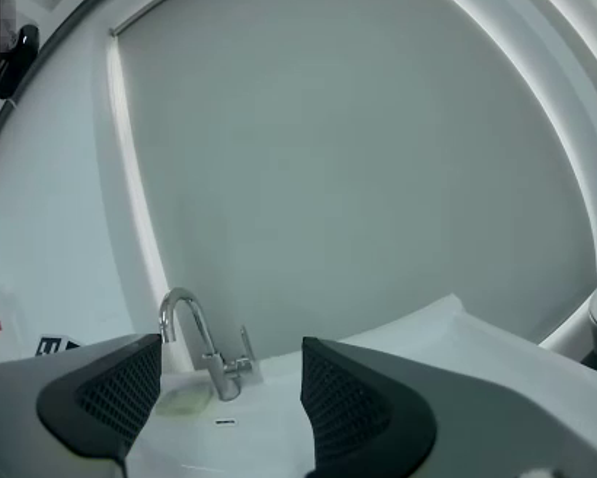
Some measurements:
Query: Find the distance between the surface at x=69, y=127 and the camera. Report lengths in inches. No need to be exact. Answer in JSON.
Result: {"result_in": 20}
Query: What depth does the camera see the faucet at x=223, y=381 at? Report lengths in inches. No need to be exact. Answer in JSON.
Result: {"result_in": 15}
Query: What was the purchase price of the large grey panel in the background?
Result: The photo cannot show that.
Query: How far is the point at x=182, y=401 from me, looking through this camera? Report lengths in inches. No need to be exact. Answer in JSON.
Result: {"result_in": 15}
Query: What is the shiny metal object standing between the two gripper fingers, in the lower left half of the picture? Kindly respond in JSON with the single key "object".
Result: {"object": "faucet"}
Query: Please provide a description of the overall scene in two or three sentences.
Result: The photo shows a white sink area with a chrome faucet, in front of a large grey panel resembling a window blind, with light showing along its edges. Two dark, textured gripper fingers extend into the view from the lower part of the picture. The surrounding walls are pale and appear curved by the wide-angle lens.
